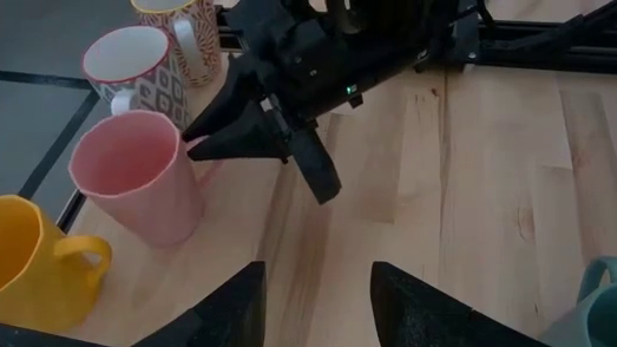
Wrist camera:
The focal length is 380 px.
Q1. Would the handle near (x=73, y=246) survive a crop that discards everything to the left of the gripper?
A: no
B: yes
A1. A

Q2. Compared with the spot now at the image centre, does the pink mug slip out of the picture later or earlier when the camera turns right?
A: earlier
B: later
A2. A

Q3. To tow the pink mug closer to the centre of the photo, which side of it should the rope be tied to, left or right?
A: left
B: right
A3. B

